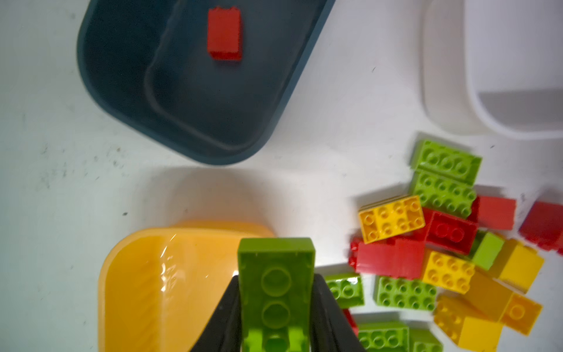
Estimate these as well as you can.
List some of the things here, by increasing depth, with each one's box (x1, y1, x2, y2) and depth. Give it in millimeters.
yellow toy brick: [464, 269, 542, 336]; 192 mm
red toy brick: [207, 7, 242, 61]; 195 mm
yellow toy brick: [434, 295, 503, 352]; 197 mm
yellow toy brick: [358, 195, 425, 243]; 201 mm
red toy brick: [418, 208, 478, 255]; 204 mm
dark blue plastic bin: [77, 0, 335, 165]; 205 mm
yellow toy brick: [422, 249, 475, 294]; 207 mm
red toy brick: [467, 196, 516, 230]; 208 mm
yellow plastic bin: [98, 223, 273, 352]; 224 mm

